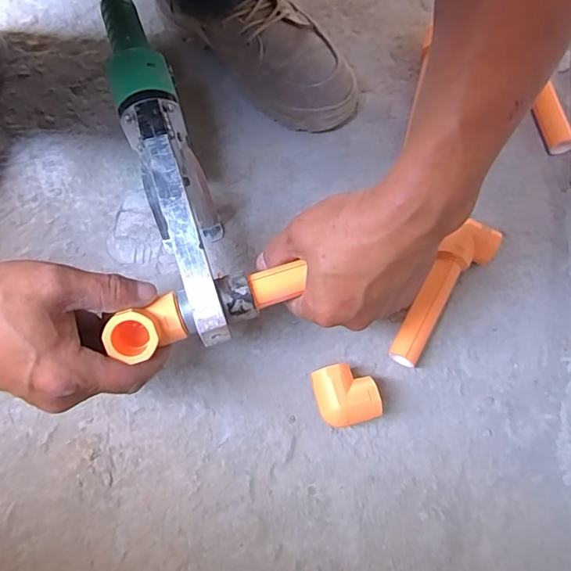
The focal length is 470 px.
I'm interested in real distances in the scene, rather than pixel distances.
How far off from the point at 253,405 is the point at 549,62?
1.063 ft

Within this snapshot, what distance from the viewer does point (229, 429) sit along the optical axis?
40.1 centimetres

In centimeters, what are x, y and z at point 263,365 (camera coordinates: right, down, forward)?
(-1.9, 7.2, 42.2)

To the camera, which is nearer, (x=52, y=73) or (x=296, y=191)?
(x=296, y=191)

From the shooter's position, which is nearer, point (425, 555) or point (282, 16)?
point (425, 555)

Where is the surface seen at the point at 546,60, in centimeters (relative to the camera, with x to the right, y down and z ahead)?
(14.4, -12.4, 25.8)

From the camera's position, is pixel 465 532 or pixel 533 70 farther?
pixel 465 532

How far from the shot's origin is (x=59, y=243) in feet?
1.528

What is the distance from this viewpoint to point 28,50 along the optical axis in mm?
559

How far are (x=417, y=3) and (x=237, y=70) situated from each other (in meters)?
0.265

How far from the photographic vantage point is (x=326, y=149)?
1.679 feet

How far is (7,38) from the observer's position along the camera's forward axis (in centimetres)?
56.7

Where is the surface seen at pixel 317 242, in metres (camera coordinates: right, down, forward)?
(0.020, -0.028, 0.301)

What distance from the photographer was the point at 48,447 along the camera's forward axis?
398 millimetres

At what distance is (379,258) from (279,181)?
234 millimetres

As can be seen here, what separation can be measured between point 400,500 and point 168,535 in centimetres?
18.9

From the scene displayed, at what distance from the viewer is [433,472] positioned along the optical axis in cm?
39.1

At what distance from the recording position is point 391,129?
0.520 meters

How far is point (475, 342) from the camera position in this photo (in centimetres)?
42.9

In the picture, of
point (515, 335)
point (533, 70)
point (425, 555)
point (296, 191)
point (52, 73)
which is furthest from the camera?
point (52, 73)

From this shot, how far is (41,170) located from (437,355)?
44.5 centimetres

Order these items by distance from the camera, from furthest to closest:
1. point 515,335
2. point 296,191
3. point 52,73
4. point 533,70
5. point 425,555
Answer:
point 52,73 > point 296,191 > point 515,335 > point 425,555 > point 533,70

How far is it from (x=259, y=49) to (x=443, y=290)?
30.3 cm
